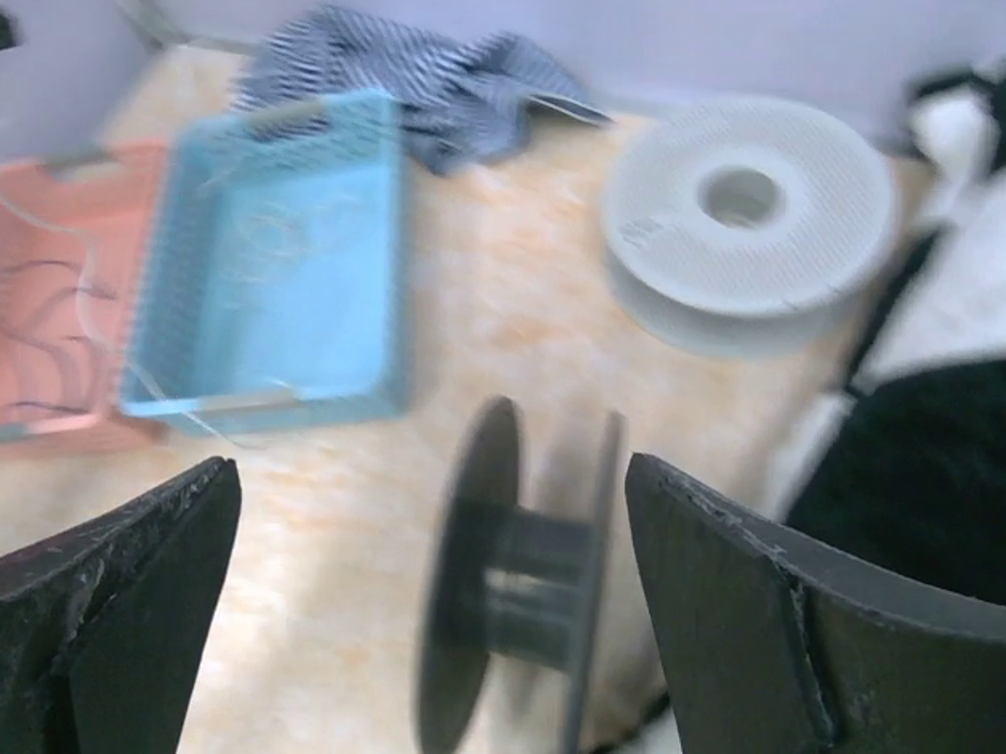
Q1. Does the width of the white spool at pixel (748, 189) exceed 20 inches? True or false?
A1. false

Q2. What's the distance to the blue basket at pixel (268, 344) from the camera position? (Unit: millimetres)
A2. 610 millimetres from the camera.

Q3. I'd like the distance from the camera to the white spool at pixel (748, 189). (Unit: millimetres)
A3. I'd say 514 millimetres.

